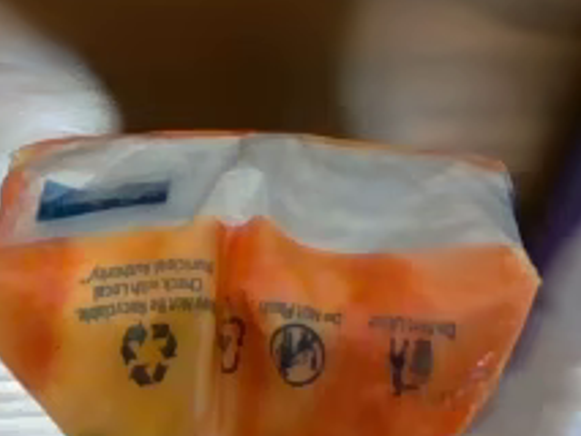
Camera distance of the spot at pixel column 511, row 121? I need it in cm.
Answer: Around 12.5 cm.
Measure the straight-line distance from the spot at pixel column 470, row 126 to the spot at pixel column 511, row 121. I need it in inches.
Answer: Around 0.2 in.
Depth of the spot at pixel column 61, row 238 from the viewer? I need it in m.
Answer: Around 0.076 m.
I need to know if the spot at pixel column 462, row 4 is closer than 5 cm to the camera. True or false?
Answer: False.
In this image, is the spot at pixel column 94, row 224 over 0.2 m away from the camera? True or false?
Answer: False.
